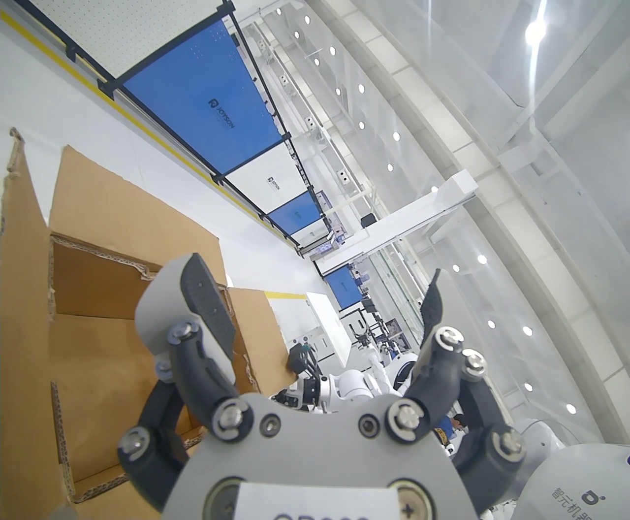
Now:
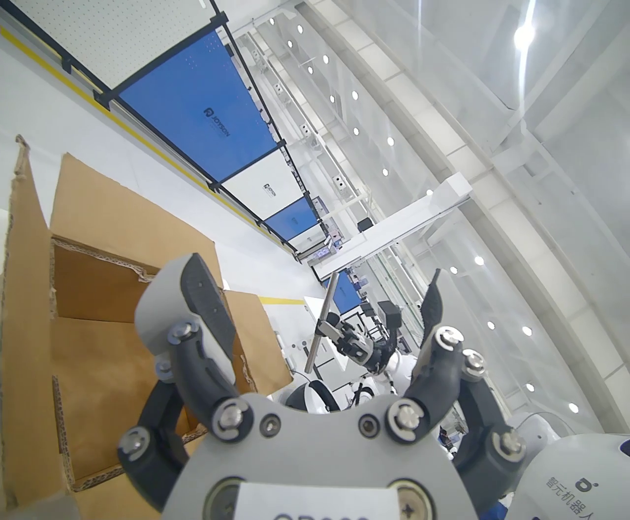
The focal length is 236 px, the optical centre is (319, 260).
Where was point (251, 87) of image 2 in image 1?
[256, 78]
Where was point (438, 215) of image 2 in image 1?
[443, 212]
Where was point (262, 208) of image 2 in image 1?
[265, 202]
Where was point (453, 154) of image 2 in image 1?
[460, 151]
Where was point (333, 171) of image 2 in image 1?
[338, 165]
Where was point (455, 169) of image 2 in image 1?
[461, 166]
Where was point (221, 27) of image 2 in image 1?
[228, 16]
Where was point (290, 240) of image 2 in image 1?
[293, 234]
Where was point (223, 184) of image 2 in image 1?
[227, 176]
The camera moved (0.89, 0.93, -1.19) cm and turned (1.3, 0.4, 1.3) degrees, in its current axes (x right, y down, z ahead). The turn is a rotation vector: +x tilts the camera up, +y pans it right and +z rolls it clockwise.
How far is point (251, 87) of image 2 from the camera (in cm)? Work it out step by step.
Same point in image 1: (256, 78)
Lens distortion: too large to triangulate
Depth by eye ≈ 217.2 cm
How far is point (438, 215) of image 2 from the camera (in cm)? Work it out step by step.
Same point in image 1: (443, 212)
Lens distortion: small
With the camera's turn undone = (443, 212) rotated by (-1.3, -0.4, -1.3) degrees = (439, 215)
Shift in x = 439 - 438 = 1 px, too small to triangulate
Depth by eye ≈ 558.2 cm
